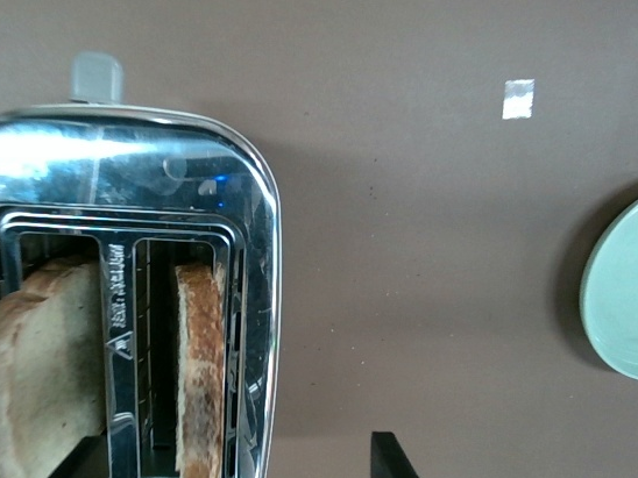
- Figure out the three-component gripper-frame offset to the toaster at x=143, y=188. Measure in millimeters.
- 45 mm to the left, 97 mm up and 40 mm forward
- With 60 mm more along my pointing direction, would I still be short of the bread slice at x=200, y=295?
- no
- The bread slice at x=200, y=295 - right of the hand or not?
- no
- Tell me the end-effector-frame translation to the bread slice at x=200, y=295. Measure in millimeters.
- 19 mm to the left, 51 mm up and 29 mm forward
